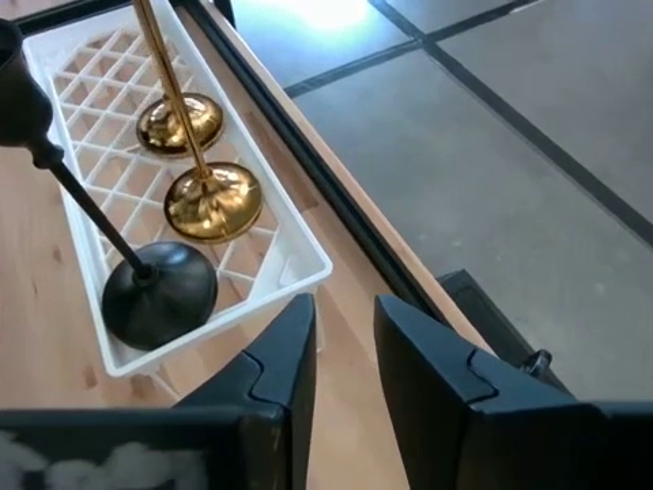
> Say the depth of the point at (618, 379). (Unit: feet)
3.9
> does the point at (2, 362) sit closer to the lens than the point at (265, 25) does
Yes.
> Camera-to-point at (350, 437) range (feet)?
1.2
> how far the point at (265, 25) from the point at (363, 157)
(Unit: feet)
3.1
> how about the point at (363, 157), is it farther than 9 ft from the camera
No.
> Estimate the distance from the camera to the point at (509, 154). (Unit: feet)
5.4
